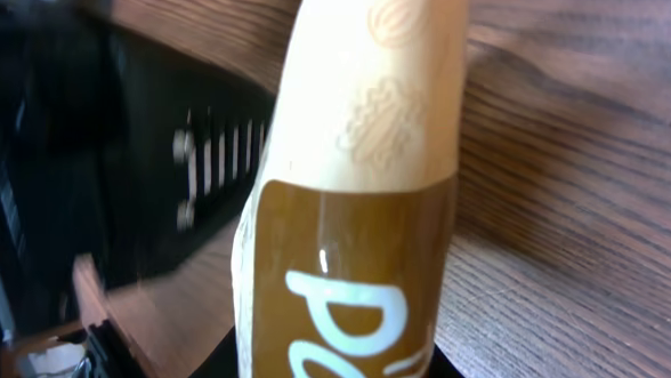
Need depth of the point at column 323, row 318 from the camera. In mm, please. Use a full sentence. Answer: The estimated depth of the point at column 323, row 318 from the camera is 60 millimetres.
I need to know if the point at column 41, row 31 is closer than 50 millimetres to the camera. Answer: no
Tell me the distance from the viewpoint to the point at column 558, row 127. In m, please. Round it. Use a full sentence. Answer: Relative to the camera, the point at column 558, row 127 sits at a depth of 0.13 metres.
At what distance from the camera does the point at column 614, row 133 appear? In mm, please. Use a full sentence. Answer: Measured from the camera, the point at column 614, row 133 is 125 millimetres away.
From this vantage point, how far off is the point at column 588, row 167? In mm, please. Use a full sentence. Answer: Seen from the camera, the point at column 588, row 167 lies at a depth of 130 millimetres.
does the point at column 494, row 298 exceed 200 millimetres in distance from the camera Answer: no
